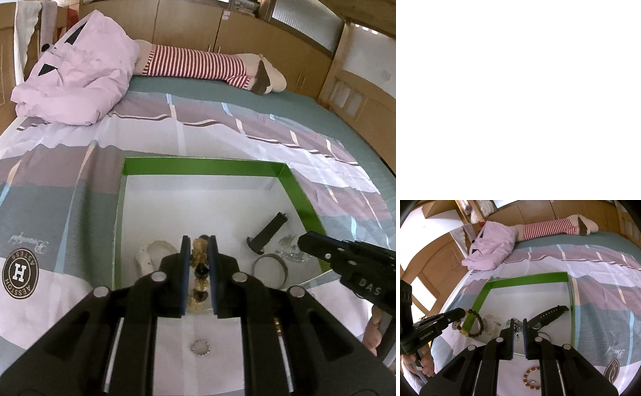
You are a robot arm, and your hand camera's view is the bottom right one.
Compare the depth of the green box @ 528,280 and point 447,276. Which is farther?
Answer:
point 447,276
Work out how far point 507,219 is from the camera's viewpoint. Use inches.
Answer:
32.5 in
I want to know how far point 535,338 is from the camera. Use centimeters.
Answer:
7.7 cm
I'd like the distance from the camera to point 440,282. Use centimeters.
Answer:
46.9 cm
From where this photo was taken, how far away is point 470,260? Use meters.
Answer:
0.545 m
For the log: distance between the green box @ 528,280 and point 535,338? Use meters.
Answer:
0.212 m
